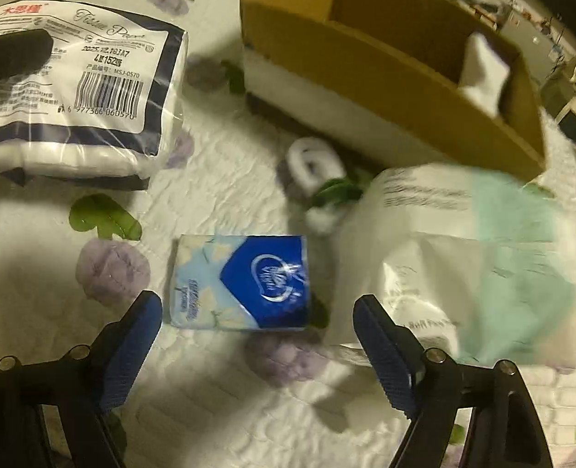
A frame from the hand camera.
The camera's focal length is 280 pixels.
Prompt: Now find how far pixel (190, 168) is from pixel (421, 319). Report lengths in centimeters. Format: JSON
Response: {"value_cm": 17.0}

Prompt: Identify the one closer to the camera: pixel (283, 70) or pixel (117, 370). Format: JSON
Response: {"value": "pixel (117, 370)"}

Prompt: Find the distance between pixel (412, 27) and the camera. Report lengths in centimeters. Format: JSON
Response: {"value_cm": 22.3}

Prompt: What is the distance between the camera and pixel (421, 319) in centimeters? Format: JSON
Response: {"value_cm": 10.6}

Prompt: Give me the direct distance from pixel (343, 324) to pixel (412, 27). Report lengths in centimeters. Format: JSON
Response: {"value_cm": 29.9}

